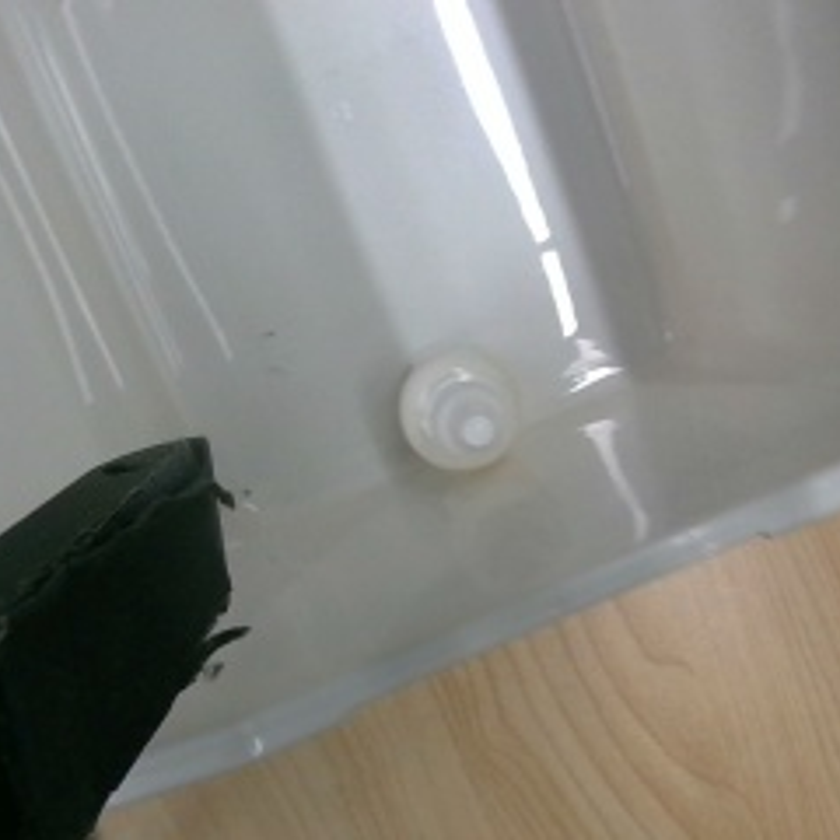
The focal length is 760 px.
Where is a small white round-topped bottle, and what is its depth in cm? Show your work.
Position in the image: (460, 414)
Edges: (400, 413), (516, 413)
Size in the image = 516 - 400 = 116 px
Actual size ≈ 3.5 cm
Distance from the camera = focal length · actual size / size in the image = 760 · 3.5 / 116 = 22.9 cm
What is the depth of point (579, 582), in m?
0.123
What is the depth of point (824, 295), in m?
0.173
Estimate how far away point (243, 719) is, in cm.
11.1
